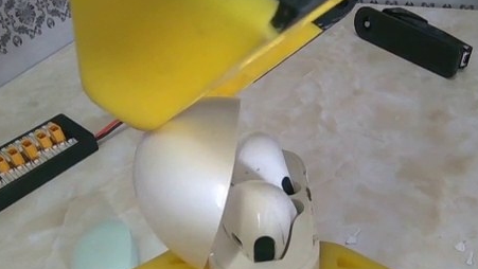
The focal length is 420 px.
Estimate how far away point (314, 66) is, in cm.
50.4
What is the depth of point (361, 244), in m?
0.294
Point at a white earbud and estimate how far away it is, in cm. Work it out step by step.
Pixel: (260, 214)
Edges: (246, 255), (269, 183)
Size in the image = √((269 − 246)² + (255 − 183)²) = 76 px
Physical size ≈ 1.4 cm
Distance from the camera = focal length × physical size / size in the image = 420 × 1.4 / 76 = 7.7 cm
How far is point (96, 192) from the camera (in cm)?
36.5
